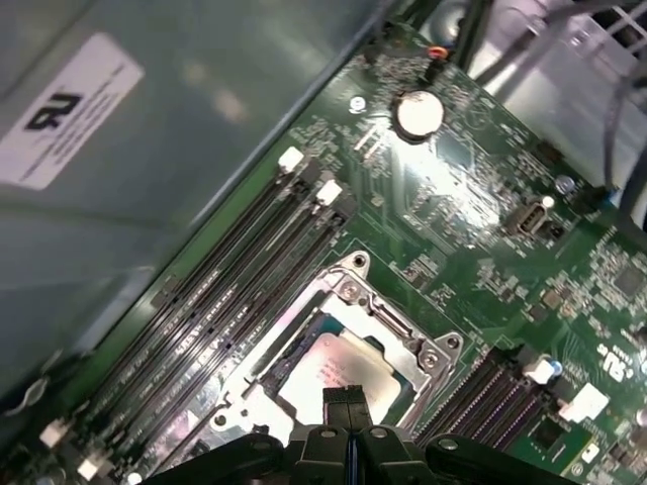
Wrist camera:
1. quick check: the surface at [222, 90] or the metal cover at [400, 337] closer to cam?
The surface at [222, 90]
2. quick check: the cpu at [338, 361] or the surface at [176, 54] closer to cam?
The surface at [176, 54]
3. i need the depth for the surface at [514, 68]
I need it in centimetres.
19.6 centimetres
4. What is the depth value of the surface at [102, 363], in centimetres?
17.6 centimetres
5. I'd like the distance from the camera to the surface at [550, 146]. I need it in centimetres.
17.5 centimetres
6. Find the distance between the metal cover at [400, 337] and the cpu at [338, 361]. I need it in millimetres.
29 millimetres
